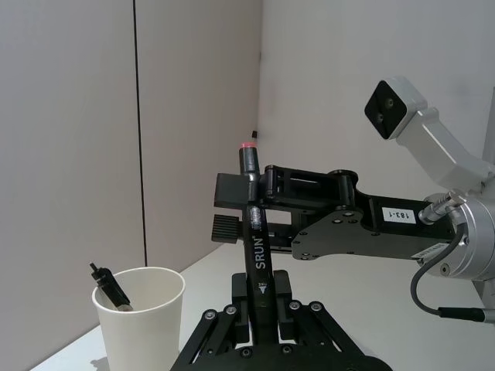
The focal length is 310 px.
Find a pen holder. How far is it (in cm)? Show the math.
Pixel: (140, 336)
Edges: (99, 319), (180, 319)
Span in the image = 180 − 99 = 81 px
Physical span ≈ 7.3 cm
Depth = focal length × physical span ÷ span in the image = 310 × 7.3 ÷ 81 = 27.9 cm
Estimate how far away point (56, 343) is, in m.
0.361
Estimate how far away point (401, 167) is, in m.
0.705
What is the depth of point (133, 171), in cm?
45.1
